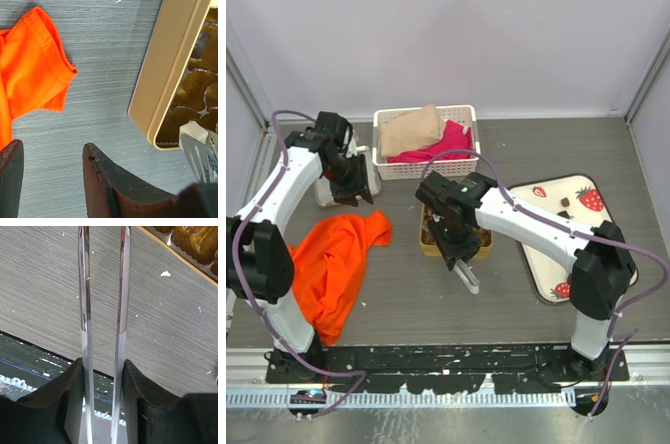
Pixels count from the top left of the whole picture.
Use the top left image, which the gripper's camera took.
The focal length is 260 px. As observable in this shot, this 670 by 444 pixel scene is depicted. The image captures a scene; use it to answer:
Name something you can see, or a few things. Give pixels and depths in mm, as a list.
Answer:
- gold tin (163, 57): 265 mm

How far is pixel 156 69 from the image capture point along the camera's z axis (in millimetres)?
276

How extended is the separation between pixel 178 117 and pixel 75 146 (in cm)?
12.3

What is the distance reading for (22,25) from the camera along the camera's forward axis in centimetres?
20.8

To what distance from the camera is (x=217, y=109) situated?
0.32m

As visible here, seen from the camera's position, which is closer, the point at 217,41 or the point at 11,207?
the point at 11,207

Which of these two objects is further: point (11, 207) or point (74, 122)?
point (74, 122)

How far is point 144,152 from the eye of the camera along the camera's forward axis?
38.5 centimetres

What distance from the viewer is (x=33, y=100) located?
238 mm

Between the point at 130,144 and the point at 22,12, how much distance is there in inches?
8.69

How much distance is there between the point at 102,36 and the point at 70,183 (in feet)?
0.67

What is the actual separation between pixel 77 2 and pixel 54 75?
0.07 m

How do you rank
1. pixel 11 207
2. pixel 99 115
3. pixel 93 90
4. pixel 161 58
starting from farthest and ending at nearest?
pixel 99 115, pixel 93 90, pixel 161 58, pixel 11 207

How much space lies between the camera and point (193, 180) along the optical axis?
1.568 feet

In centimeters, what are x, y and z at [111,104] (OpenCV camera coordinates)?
(0.1, -0.5, 31.3)

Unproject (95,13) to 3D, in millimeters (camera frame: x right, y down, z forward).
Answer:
(-14, -88, 246)

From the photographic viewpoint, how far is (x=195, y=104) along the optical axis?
309 millimetres

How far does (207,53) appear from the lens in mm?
281
